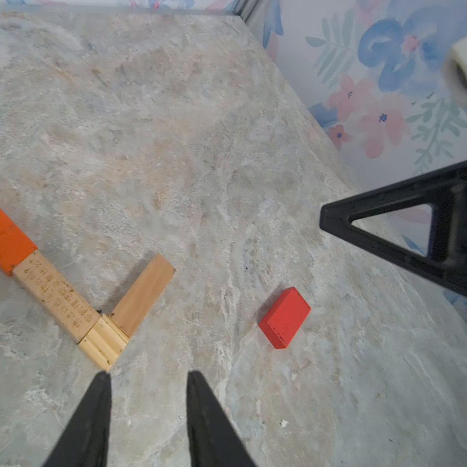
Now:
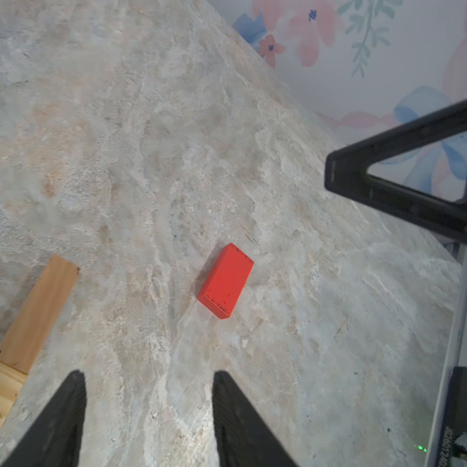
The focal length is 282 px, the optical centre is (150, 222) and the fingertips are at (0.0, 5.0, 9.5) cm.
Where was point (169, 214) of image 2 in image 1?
[243, 248]
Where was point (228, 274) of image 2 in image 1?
[288, 312]
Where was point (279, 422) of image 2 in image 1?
[316, 458]
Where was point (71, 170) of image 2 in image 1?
[174, 193]
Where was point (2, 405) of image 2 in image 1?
[111, 355]
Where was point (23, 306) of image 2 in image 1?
[132, 286]
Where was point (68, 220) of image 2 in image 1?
[167, 231]
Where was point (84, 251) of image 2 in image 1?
[176, 259]
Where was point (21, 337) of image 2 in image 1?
[128, 309]
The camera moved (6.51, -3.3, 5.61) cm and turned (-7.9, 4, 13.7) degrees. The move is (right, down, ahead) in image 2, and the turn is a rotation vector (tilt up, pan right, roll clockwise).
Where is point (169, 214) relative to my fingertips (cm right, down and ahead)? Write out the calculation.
Match in image 1: (243, 248)
Lens distortion: small
With the camera's turn undone = (243, 248) rotated by (7.9, -4, -13.7) degrees = (221, 189)
Disparity in x = 221 - 169 = 52 px
Pixels from centre = 221 - 150 = 71 px
Depth = (focal length * move right - pixels from centre * move ahead) / disparity = (282 * 6.51 - 71 * 5.61) / 52 = (1835.82 - 398.31) / 52 = 1437.51 / 52 = 27.6 cm
Right of the camera = (x - centre x) * depth / focal length = (169 - 150) * 27.6 / 282 = 1.9 cm
Down from the camera = (y - centre y) * depth / focal length = (214 - 222) * 27.6 / 282 = -0.8 cm
From the fingertips = (right, down, depth) - fingertips = (1.9, -0.8, 27.6) - (0.0, 5.0, 9.5) = (1.9, -5.8, 18.1) cm
Between the fingers? no
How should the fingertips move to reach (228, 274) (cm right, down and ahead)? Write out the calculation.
Match in image 1: (288, 312)
Lens distortion: small
With the camera's turn undone = (288, 312) rotated by (7.9, -4, -13.7) degrees = (273, 238)
Disparity in x = 273 - 228 = 45 px
Pixels from centre = 273 - 150 = 123 px
Depth = (focal length * move right - pixels from centre * move ahead) / disparity = (282 * 6.51 - 123 * 5.61) / 45 = (1835.82 - 690.03) / 45 = 1145.79 / 45 = 25.5 cm
Right of the camera: about 7.1 cm
Down from the camera: about 4.4 cm
From the fingertips = (right, down, depth) - fingertips = (7.1, 4.4, 25.5) - (0.0, 5.0, 9.5) = (7.1, -0.6, 16.0) cm
Between the fingers? no
